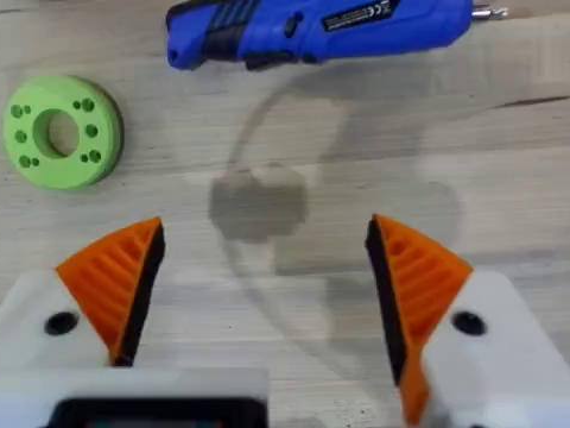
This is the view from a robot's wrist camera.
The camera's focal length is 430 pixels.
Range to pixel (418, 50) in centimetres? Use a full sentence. Looking through the camera, pixel (418, 50) is about 29.7 centimeters away.
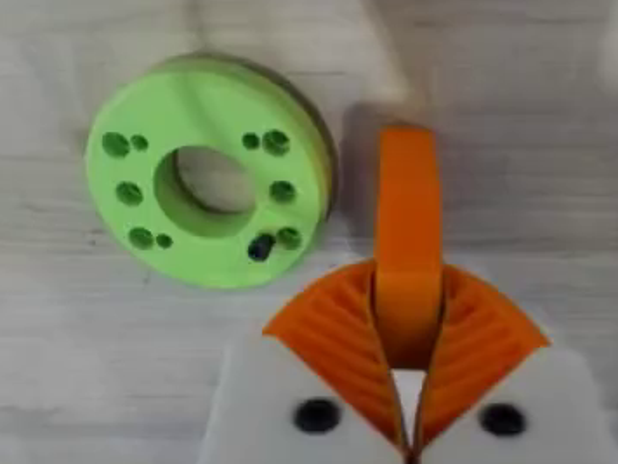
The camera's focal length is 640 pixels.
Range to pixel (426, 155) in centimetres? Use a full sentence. Looking through the camera, pixel (426, 155) is about 21.3 centimeters away.
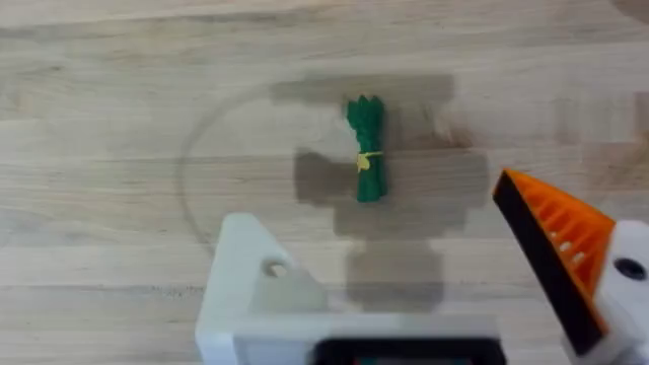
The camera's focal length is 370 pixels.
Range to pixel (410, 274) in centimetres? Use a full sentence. Looking through the camera, pixel (410, 274) is about 37.4 centimeters away.
